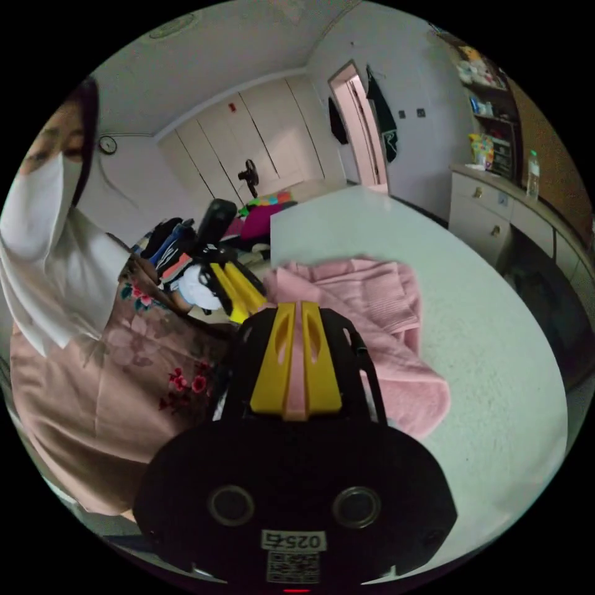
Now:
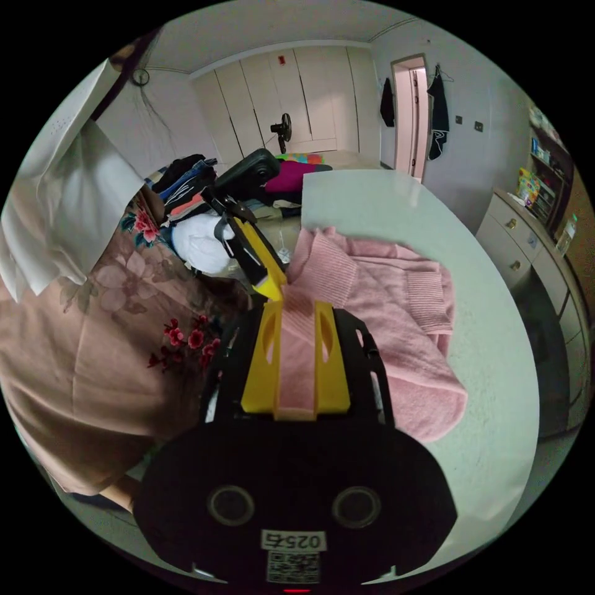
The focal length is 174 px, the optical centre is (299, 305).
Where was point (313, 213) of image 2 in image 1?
[282, 250]
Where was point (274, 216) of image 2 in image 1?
[256, 260]
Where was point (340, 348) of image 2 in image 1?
moved
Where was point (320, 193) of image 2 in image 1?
[286, 229]
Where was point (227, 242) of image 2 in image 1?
moved
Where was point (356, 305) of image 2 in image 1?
hidden
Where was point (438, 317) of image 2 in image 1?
[400, 314]
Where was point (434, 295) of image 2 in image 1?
[394, 294]
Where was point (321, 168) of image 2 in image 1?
[287, 205]
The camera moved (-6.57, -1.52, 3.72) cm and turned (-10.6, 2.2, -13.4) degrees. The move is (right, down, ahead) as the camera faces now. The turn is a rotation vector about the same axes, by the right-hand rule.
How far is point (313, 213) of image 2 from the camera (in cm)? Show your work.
Match in image 1: (282, 250)
Lens distortion: too large to triangulate
Depth by eye ≈ 44.8 cm
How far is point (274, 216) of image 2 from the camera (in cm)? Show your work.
Match in image 1: (256, 260)
Lens distortion: too large to triangulate
Depth by eye ≈ 95.8 cm
